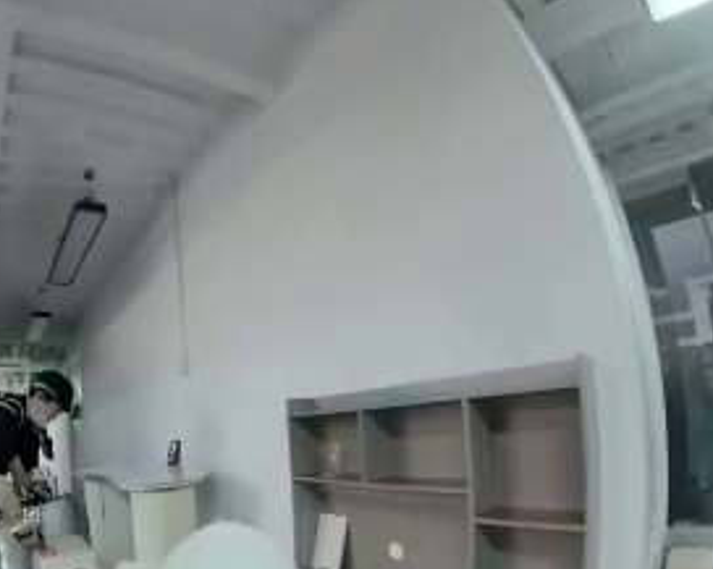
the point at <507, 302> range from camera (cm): 106
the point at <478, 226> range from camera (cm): 115
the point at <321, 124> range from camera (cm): 164
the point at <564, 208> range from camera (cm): 100
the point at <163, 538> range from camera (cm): 126
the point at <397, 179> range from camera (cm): 135
